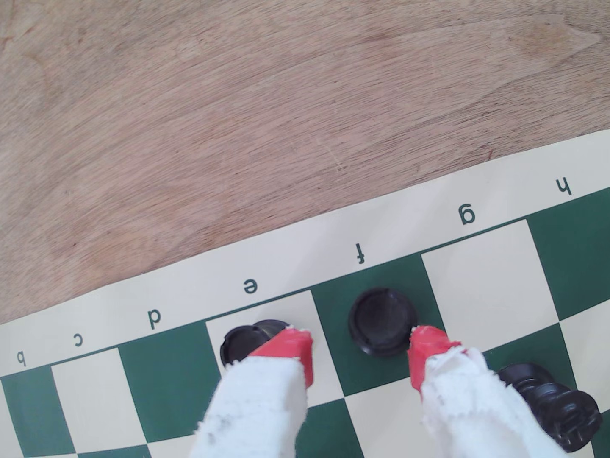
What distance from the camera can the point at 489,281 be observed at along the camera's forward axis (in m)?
0.163

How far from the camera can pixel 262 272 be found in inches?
6.90

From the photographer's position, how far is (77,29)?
218 mm

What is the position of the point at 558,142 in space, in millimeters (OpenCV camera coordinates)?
(92, -32, 171)

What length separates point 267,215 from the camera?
0.592 ft

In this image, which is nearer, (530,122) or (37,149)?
(530,122)

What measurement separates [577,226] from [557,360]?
0.048m

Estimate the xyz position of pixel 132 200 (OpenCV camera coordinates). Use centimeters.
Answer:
(-6.7, -1.1, 19.0)

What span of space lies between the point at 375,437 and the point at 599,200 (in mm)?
114

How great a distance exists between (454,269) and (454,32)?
0.094 metres

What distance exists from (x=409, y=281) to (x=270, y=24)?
0.116m

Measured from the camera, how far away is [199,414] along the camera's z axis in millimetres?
168

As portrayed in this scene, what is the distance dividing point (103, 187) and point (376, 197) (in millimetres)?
108

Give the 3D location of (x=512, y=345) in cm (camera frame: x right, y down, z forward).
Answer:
(6.7, 3.8, 15.7)

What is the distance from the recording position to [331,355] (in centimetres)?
16.6

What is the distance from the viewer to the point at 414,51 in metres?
0.186

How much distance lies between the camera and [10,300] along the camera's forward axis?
0.627 feet

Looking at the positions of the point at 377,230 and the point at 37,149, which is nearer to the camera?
the point at 377,230

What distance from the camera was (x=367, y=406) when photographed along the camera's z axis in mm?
161

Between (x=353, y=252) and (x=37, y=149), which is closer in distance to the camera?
(x=353, y=252)

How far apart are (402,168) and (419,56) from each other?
47mm
